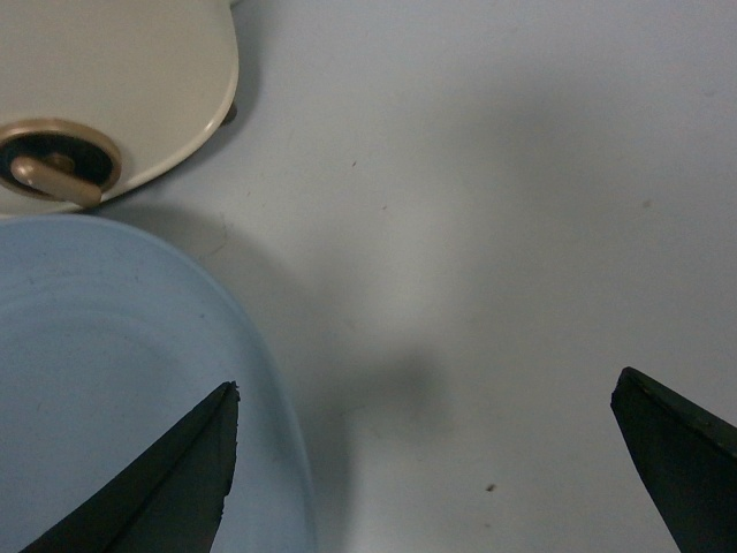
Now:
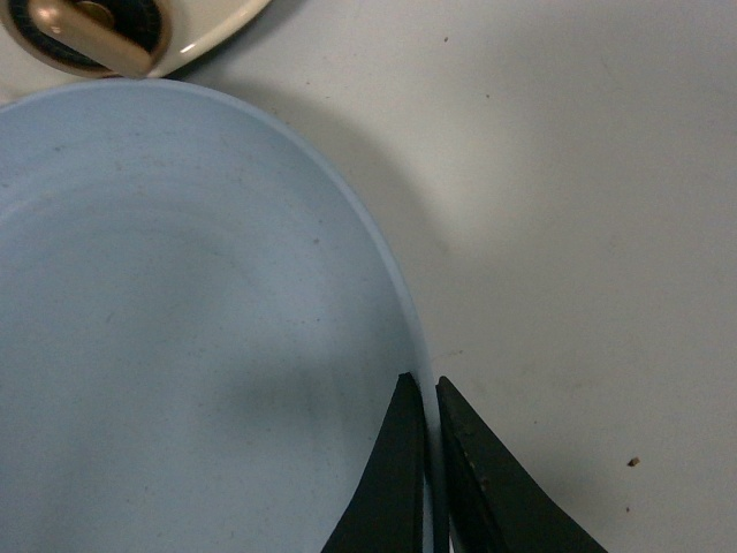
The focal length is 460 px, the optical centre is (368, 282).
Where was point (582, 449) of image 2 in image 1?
[453, 478]
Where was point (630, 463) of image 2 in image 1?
[488, 489]
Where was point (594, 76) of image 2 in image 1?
[460, 195]
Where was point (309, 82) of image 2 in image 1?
[249, 194]
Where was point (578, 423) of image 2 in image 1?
[450, 457]
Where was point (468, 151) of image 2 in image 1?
[368, 249]
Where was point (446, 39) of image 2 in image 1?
[354, 163]
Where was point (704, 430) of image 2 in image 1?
[540, 458]
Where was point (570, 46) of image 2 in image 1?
[442, 173]
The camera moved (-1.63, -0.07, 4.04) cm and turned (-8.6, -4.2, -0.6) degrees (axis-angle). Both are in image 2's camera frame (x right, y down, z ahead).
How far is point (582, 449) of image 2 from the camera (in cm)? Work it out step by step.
In image 1: (453, 478)
Lens distortion: small
Without the rotation = (453, 478) rotated by (8.6, 4.2, 0.6) degrees = (482, 404)
Disparity in x = 482 - 582 = -100 px
Pixels from centre = 482 - 368 = 114 px
Depth = (focal length * move right - pixels from centre * move ahead) / disparity = (460 * (-1.63) - 114 * 4.04) / (-100) = (-749.8 - 460.56) / (-100) = -1210.36 / (-100) = 12.1 cm
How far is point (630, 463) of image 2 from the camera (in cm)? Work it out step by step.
In image 1: (488, 489)
Lens distortion: small
Without the rotation = (488, 489) rotated by (8.6, 4.2, 0.6) degrees = (515, 415)
Disparity in x = 515 - 630 = -115 px
Pixels from centre = 515 - 368 = 147 px
Depth = (focal length * move right - pixels from centre * move ahead) / disparity = (460 * (-1.63) - 147 * 4.04) / (-115) = (-749.8 - 593.88) / (-115) = -1343.68 / (-115) = 11.7 cm
